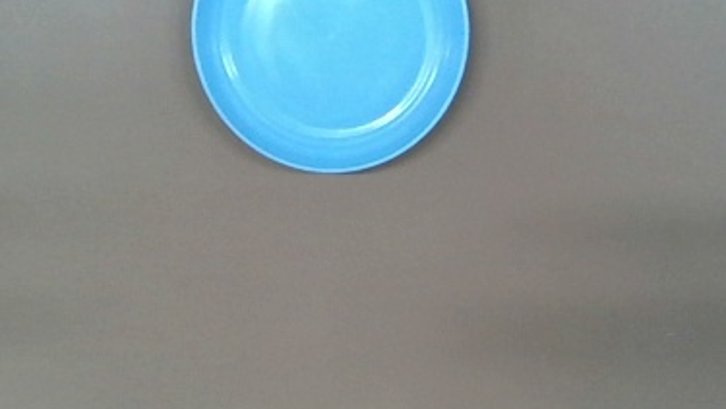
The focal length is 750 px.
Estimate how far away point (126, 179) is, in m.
0.587
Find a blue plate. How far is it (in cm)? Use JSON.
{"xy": [328, 10], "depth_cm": 54.6}
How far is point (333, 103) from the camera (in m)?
0.561
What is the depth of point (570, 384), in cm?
61.7
